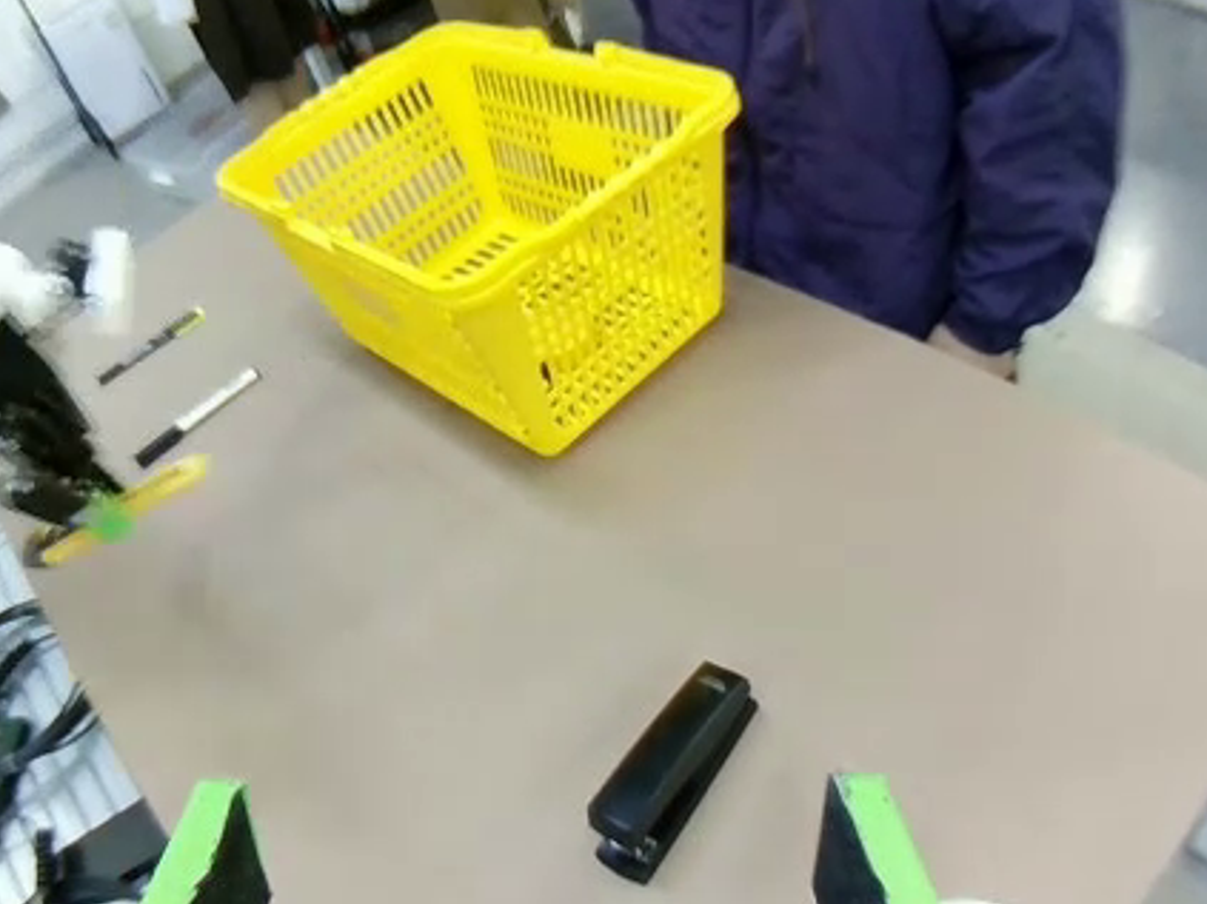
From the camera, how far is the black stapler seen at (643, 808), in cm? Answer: approximately 49.1 cm
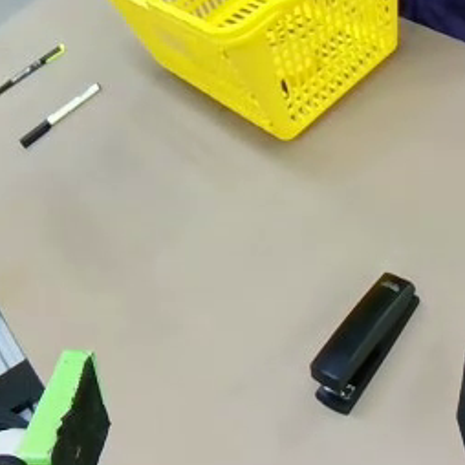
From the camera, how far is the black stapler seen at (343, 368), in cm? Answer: approximately 48.6 cm
